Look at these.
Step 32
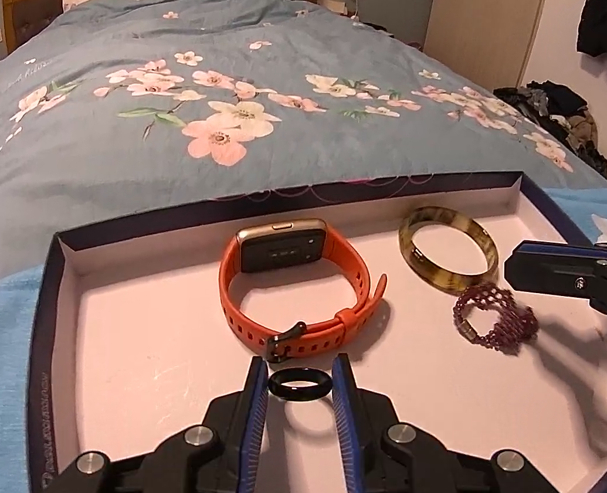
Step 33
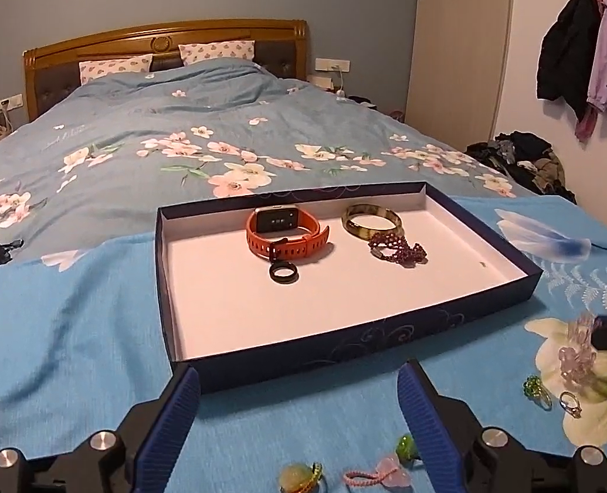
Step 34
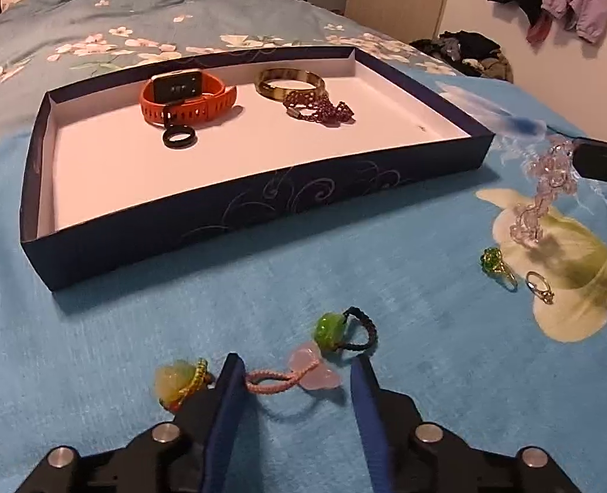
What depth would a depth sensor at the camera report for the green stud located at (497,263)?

0.177m

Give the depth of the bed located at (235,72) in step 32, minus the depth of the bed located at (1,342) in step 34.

0.536m

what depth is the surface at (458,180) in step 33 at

0.788m

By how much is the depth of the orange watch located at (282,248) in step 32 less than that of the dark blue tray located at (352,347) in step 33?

0.044m

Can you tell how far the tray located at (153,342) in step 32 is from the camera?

0.142m

